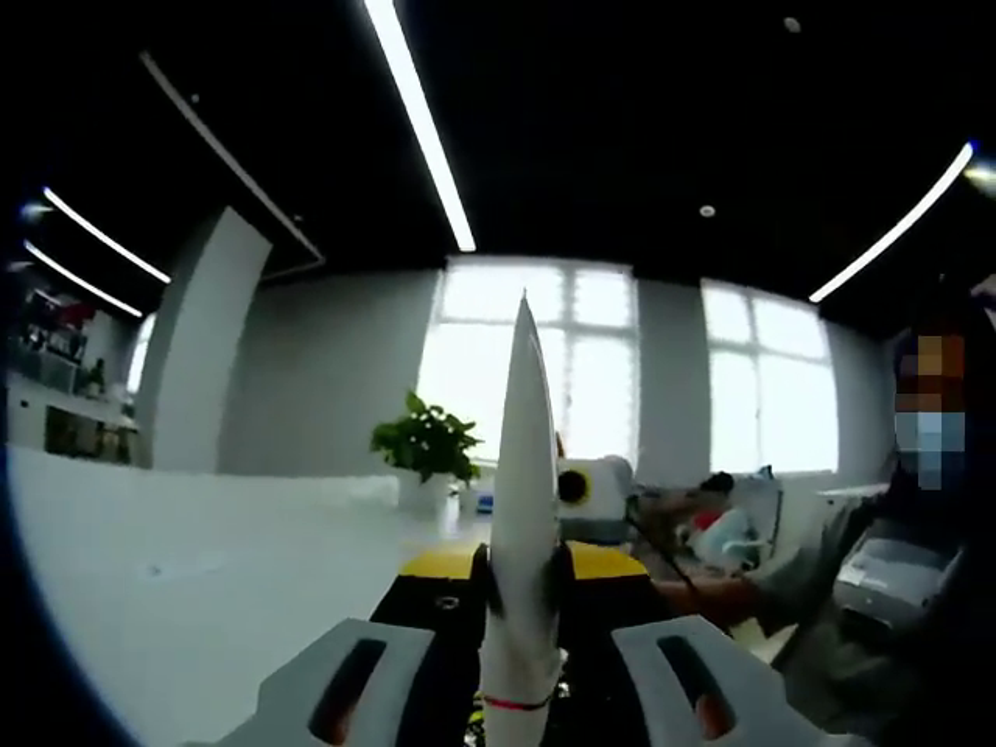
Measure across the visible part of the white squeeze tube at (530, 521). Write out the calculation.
Real span ≈ 2.0 cm
Edges: (492, 521), (556, 521)
Apparent span = 556 − 492 = 64 px
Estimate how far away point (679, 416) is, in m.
2.37
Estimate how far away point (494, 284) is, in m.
2.79
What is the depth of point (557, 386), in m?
2.54
